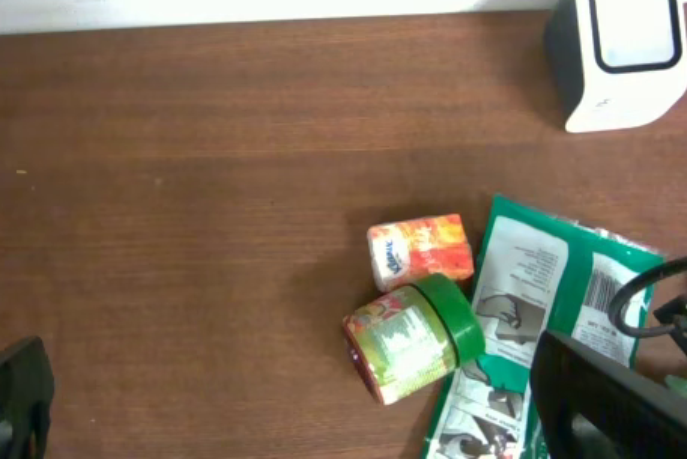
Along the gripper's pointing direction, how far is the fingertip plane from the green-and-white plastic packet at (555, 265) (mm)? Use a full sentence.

The remaining forward travel before the fingers are even with the green-and-white plastic packet at (555, 265) is 265 mm.

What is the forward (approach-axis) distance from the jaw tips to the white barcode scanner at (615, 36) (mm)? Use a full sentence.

The fingertips would draw level with the white barcode scanner at (615, 36) after a forward move of 343 mm.

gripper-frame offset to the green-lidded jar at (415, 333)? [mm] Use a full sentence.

In the gripper frame, the offset from the fingertips to the green-lidded jar at (415, 333) is 82 mm to the right, 159 mm down and 181 mm forward.

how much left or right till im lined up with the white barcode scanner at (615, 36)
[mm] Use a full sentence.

Laterally, the white barcode scanner at (615, 36) lies away from the gripper tips by 264 mm to the right.

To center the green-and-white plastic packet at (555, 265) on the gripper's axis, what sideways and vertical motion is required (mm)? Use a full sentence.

The in-plane displacement from the gripper axis to the green-and-white plastic packet at (555, 265) amounts to 217 mm to the right and 163 mm down.

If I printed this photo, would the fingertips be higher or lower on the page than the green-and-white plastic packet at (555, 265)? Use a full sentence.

The fingertips are lower in the photo.

